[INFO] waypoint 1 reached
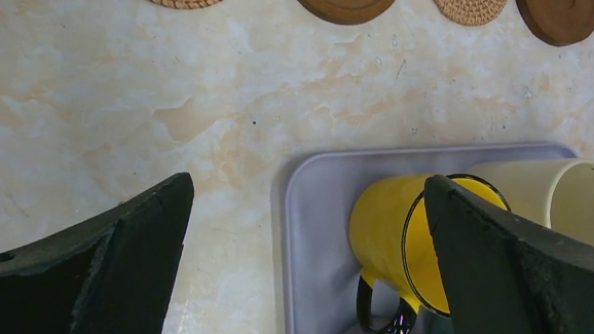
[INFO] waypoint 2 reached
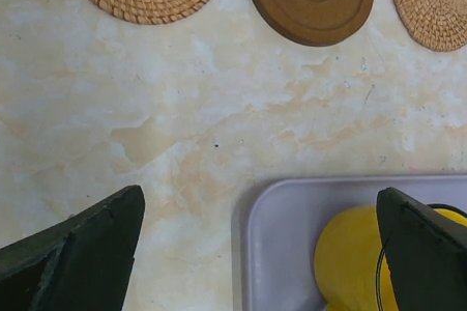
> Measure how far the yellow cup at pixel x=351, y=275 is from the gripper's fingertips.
~12.5 centimetres
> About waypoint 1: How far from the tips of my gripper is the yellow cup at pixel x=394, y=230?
~12.0 centimetres
